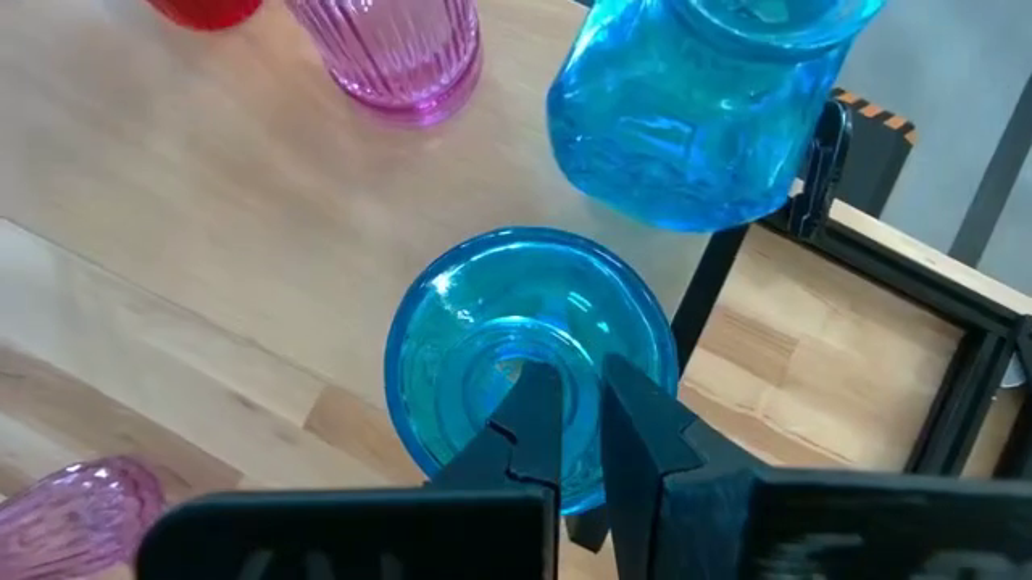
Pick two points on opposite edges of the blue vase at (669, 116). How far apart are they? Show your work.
True size: about 6.6 cm
Edge pixels: (549, 116), (816, 116)
Apparent size = 816 - 549 = 267 px
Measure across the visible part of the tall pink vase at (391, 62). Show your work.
True size: about 6.1 cm
Edge pixels: (324, 62), (481, 62)
Apparent size = 481 - 324 = 157 px
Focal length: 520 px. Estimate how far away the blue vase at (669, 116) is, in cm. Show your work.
Distance from the camera = focal length * true size / apparent size = 520 * 6.6 / 267 = 12.9 cm
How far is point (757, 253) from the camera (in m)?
0.37
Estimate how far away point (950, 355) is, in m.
0.36
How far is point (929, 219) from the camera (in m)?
1.25
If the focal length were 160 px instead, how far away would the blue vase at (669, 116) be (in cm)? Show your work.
Distance from the camera = focal length * true size / apparent size = 160 * 6.6 / 267 = 4.0 cm
